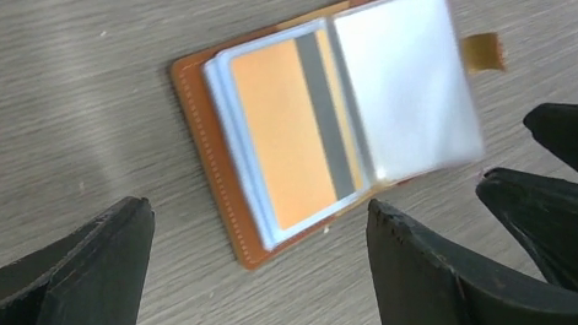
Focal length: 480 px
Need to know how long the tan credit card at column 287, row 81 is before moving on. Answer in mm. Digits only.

84

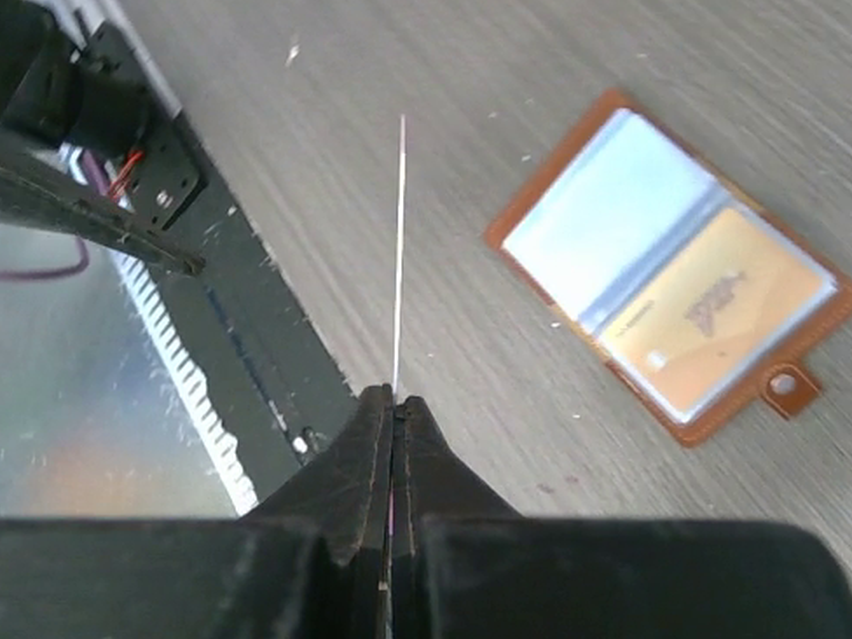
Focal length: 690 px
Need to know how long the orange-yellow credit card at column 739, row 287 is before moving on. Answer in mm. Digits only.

92

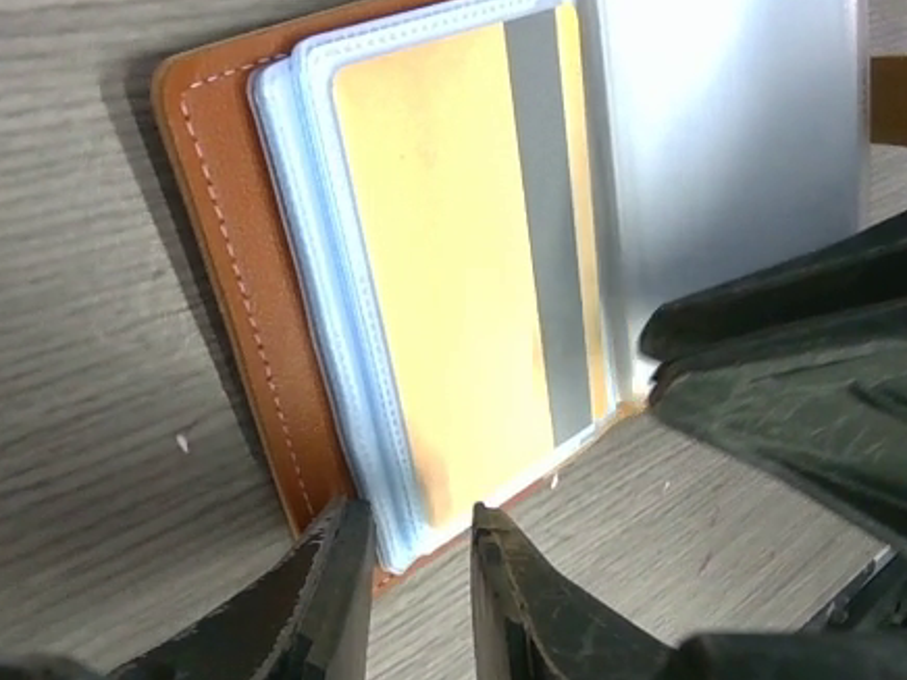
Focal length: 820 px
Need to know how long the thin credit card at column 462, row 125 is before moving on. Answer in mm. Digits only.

86

